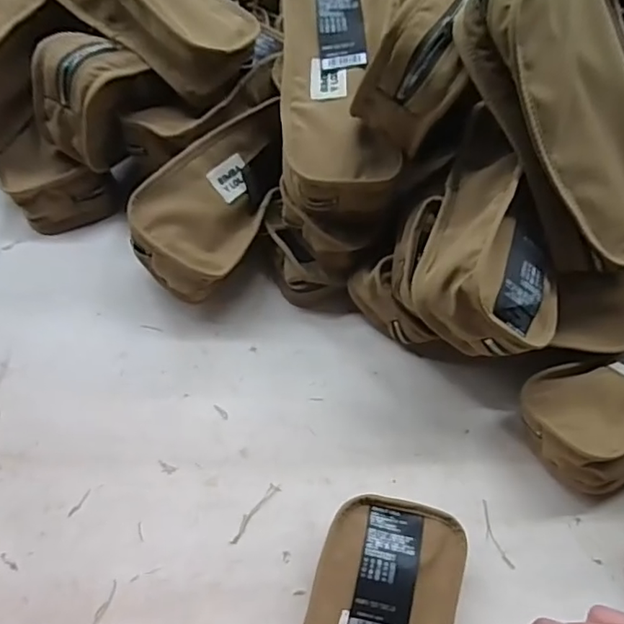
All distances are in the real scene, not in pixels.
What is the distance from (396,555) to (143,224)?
0.998ft

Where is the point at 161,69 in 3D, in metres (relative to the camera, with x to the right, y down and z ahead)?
(-0.124, -0.192, 0.513)

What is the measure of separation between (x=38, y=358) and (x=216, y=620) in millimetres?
262

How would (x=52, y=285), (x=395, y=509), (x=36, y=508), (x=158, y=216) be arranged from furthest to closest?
1. (x=52, y=285)
2. (x=158, y=216)
3. (x=36, y=508)
4. (x=395, y=509)

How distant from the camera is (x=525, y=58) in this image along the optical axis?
33.2 cm

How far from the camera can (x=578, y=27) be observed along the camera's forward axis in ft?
1.149

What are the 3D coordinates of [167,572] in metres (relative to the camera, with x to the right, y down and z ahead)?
(-0.101, 0.183, 0.362)

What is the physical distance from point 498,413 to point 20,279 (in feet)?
1.411

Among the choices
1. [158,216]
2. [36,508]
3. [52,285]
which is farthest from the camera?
[52,285]

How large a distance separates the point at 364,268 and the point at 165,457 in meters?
0.219

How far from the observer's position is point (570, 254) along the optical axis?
1.288 ft

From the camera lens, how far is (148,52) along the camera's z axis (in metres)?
0.511

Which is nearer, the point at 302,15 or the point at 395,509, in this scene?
the point at 395,509

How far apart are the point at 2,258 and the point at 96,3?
22.5 cm

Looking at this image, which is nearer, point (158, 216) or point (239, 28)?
point (158, 216)

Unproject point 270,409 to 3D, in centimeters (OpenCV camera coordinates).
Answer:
(-3.3, 8.2, 44.1)

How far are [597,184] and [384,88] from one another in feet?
0.484

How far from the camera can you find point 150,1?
0.497 metres

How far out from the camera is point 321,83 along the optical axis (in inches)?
18.12

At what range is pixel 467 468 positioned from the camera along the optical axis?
0.416 m

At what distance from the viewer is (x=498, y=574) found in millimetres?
362

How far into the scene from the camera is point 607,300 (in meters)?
0.412
